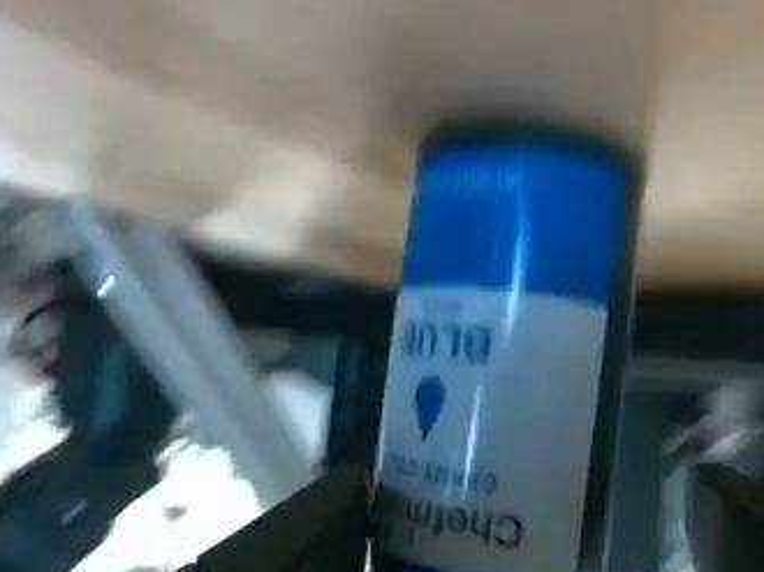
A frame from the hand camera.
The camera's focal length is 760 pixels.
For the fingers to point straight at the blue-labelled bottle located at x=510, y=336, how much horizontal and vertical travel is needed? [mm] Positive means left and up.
+6, +26
